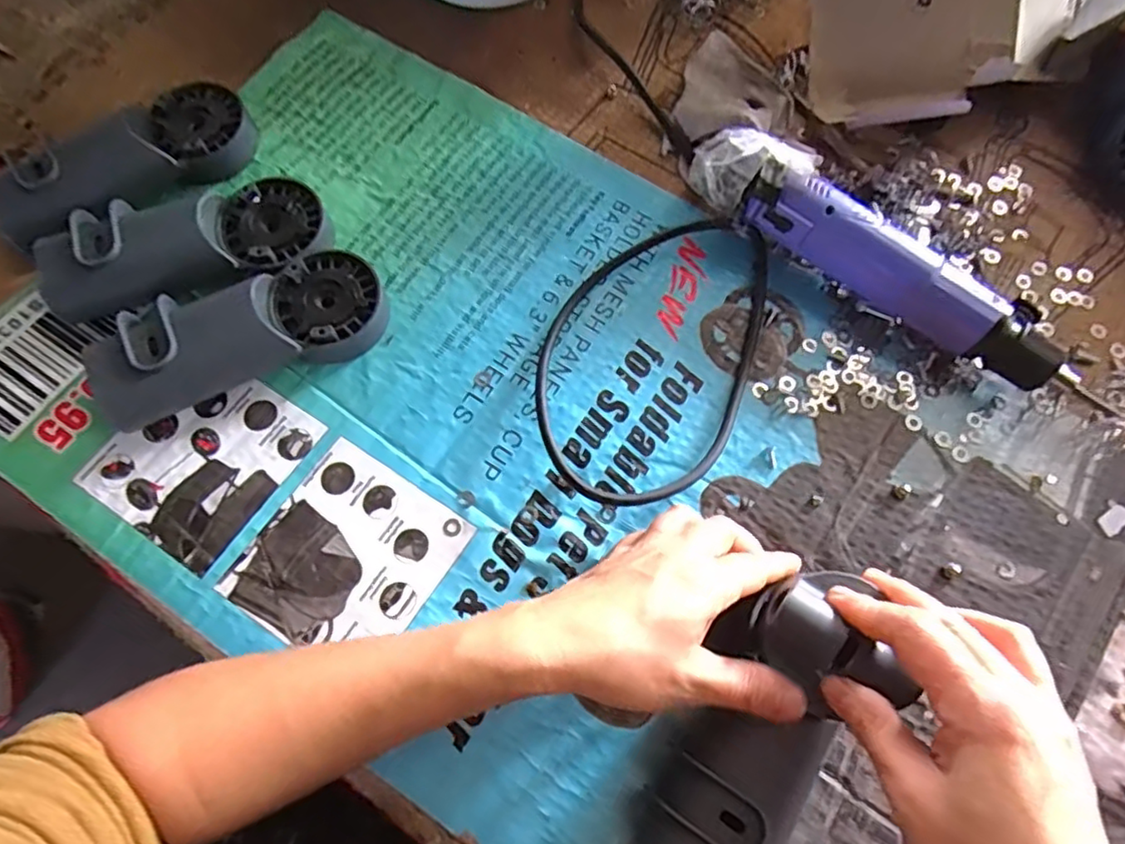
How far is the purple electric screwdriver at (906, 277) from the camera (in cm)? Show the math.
Edges: (748, 185), (1119, 414)
Physical span across the view ≈ 26.4 cm
Apparent span = √((1119 − 748)² + (414 − 185)²) = 436 px
Focal length ≈ 630 px
Depth = focal length × physical span ÷ apparent span = 630 × 26.4 ÷ 436 = 38.1 cm
